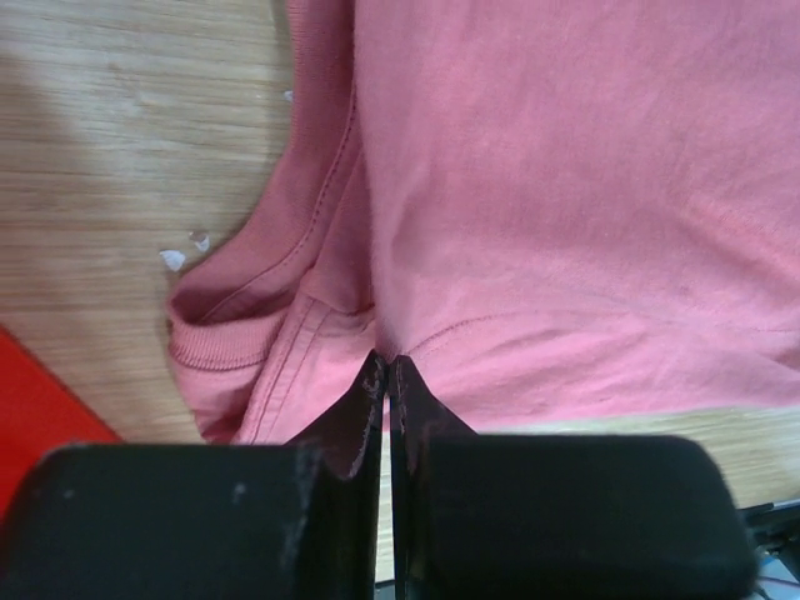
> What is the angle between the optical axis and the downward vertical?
around 41 degrees
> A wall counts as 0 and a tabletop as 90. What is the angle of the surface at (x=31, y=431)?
around 10 degrees
